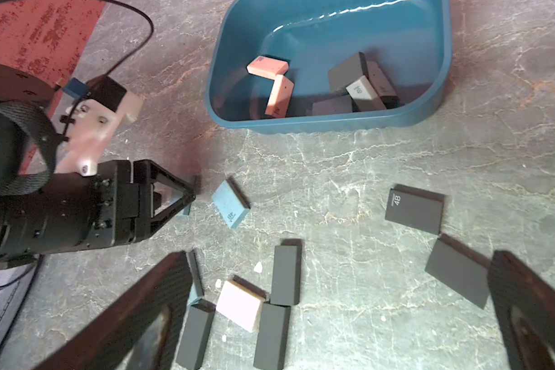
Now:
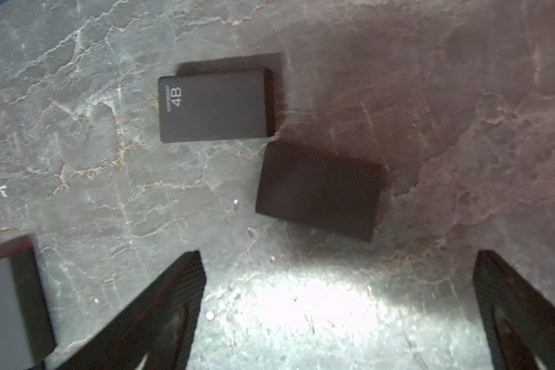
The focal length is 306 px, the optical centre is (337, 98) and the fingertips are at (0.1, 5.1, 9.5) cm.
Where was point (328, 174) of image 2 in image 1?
[466, 265]
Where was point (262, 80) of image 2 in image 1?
[441, 207]
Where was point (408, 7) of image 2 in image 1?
[521, 195]
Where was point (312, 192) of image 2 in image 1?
[456, 271]
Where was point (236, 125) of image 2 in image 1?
[423, 224]
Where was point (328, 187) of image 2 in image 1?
[465, 271]
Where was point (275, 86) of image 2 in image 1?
[443, 211]
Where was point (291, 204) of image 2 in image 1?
[445, 274]
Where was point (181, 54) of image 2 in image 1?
[398, 179]
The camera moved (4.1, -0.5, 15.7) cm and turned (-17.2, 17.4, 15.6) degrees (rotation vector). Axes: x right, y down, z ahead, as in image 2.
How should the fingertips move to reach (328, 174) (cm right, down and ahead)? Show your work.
Same point in image 1: (466, 265)
Lens distortion: small, but non-square pixels can throw off triangulation
Depth by eye ≈ 11.0 cm
Right of the camera = (x - centre x) * depth / focal length = (328 - 337) * 11.0 / 306 = -0.3 cm
Down from the camera = (y - centre y) * depth / focal length = (174 - 98) * 11.0 / 306 = 2.7 cm
Offset = (right, down, depth) - fingertips = (-0.3, 2.7, 11.0) - (0.1, 5.1, 9.5) = (-0.4, -2.4, 1.5) cm
Between the fingers? no
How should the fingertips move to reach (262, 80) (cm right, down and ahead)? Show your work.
Same point in image 1: (441, 207)
Lens distortion: small
With the camera's turn undone = (441, 207) rotated by (17.2, -17.4, -15.6) degrees = (353, 92)
Disparity in x = 353 - 262 = 91 px
Pixels from centre = 353 - 337 = 16 px
Depth = (focal length * move right - pixels from centre * move ahead) / disparity = (306 * 4.1 - 16 * 15.7) / 91 = (1254.6 - 251.2) / 91 = 1003.4 / 91 = 11.0 cm
Right of the camera = (x - centre x) * depth / focal length = (262 - 337) * 11.0 / 306 = -2.7 cm
Down from the camera = (y - centre y) * depth / focal length = (80 - 98) * 11.0 / 306 = -0.6 cm
Offset = (right, down, depth) - fingertips = (-2.7, -0.6, 11.0) - (0.1, 5.1, 9.5) = (-2.8, -5.7, 1.5) cm
Between the fingers? no
